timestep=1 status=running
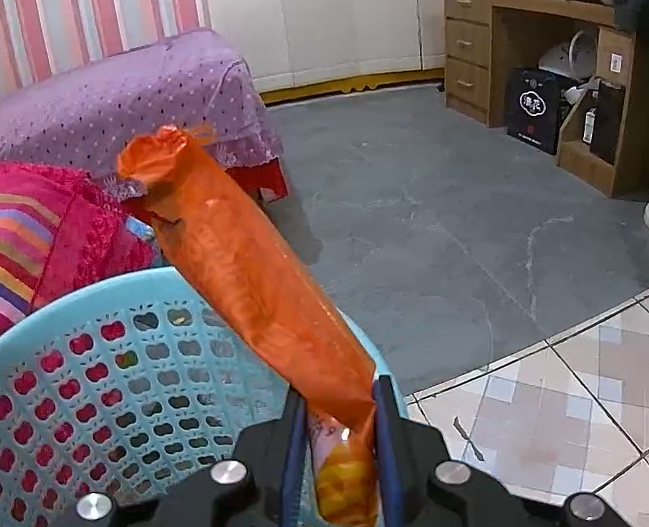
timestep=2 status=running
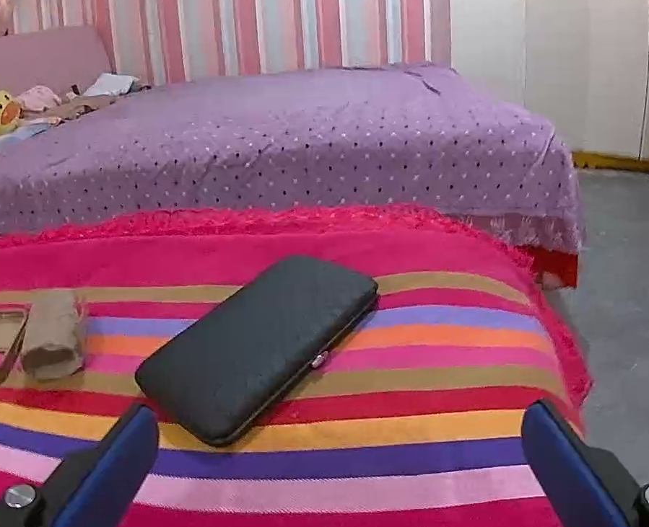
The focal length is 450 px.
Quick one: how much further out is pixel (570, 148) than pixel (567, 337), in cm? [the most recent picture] 175.4cm
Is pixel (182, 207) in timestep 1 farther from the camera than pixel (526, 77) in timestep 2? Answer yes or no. no
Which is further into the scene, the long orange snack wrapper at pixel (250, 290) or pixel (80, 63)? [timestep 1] pixel (80, 63)
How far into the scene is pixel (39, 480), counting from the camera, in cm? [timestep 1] 21.5cm
